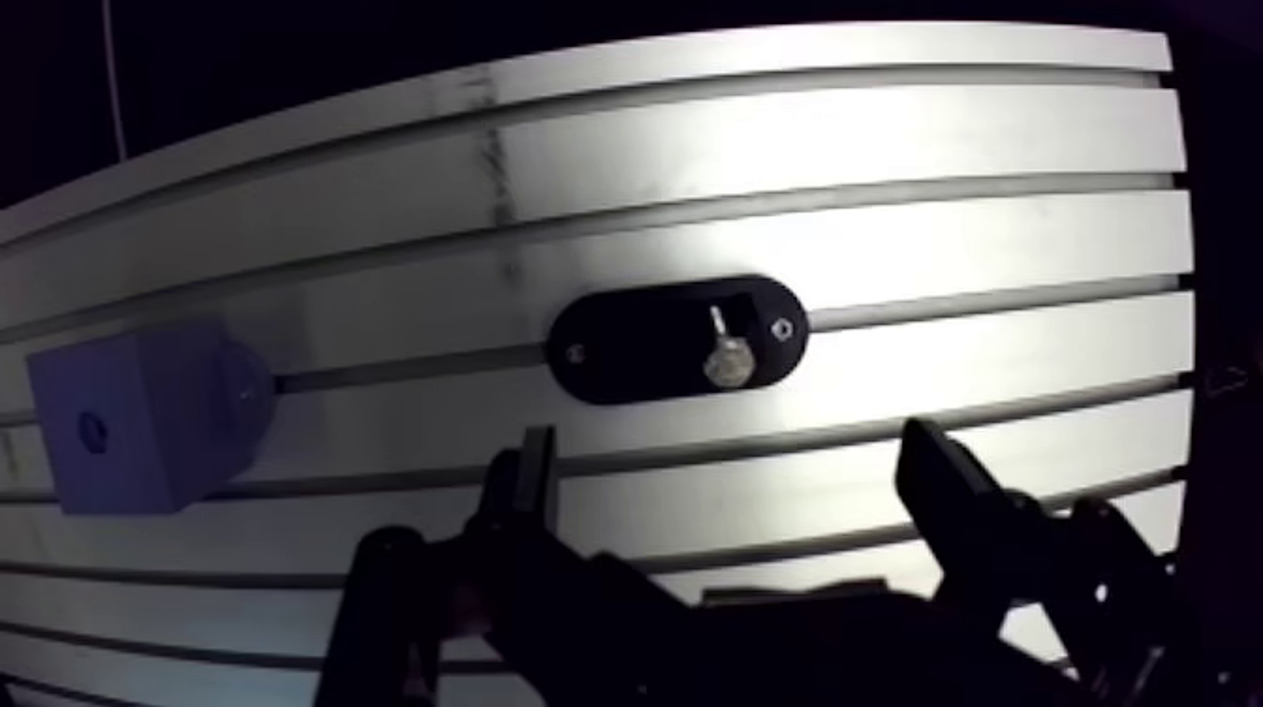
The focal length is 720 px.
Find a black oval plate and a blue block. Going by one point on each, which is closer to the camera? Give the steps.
Black oval plate: at (641, 348), depth ≈ 27.5 cm
Blue block: at (143, 418), depth ≈ 24.3 cm
Comparison: 24.3 < 27.5
Closer to the camera: blue block
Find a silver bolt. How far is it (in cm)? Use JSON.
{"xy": [722, 361], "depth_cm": 24.0}
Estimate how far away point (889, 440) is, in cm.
29.4
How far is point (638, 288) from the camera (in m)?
0.286
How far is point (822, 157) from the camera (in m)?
0.275
